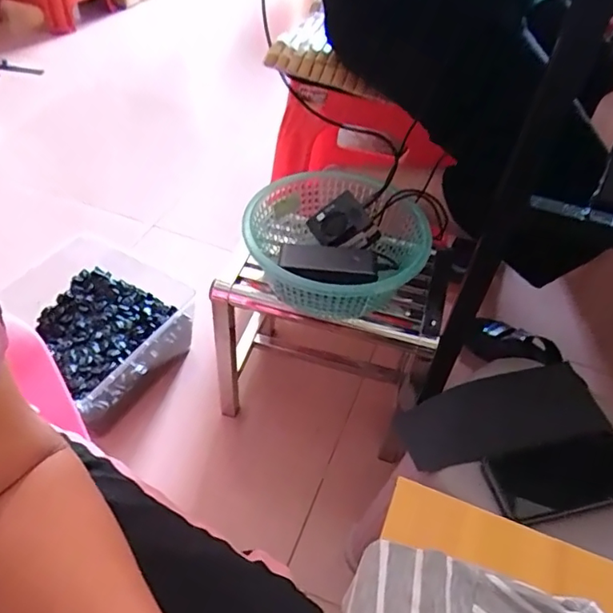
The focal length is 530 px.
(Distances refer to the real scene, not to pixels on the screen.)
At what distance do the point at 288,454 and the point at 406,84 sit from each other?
0.645m

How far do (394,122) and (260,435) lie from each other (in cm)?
59.5

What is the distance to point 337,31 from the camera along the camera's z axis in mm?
763

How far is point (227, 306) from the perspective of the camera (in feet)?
2.465

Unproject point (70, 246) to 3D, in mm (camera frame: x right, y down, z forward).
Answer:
(-469, -119, 1065)

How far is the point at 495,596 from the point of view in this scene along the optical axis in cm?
30.0

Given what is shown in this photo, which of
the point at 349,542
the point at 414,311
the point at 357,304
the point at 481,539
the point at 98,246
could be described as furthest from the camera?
the point at 98,246

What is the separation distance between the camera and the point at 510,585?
30.1 cm

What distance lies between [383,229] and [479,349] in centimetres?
42.6

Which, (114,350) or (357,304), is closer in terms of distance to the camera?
(357,304)

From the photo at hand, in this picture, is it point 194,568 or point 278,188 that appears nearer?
point 194,568

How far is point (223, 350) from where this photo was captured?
2.691ft

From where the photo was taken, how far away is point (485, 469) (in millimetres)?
587

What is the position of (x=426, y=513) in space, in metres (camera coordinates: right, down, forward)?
(0.079, 0.135, 0.350)

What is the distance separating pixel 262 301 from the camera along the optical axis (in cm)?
74.4

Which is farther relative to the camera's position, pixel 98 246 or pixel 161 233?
pixel 161 233

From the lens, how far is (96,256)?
1064 mm

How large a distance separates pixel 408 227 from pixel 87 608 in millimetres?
621

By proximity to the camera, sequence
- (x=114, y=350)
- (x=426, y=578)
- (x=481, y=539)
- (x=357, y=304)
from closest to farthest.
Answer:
(x=426, y=578) < (x=481, y=539) < (x=357, y=304) < (x=114, y=350)

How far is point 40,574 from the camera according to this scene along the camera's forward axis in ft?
0.781

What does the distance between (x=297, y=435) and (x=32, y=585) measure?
29.40 inches

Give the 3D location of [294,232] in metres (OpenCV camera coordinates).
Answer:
(-0.018, -0.113, 0.818)

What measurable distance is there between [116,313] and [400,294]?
549 mm
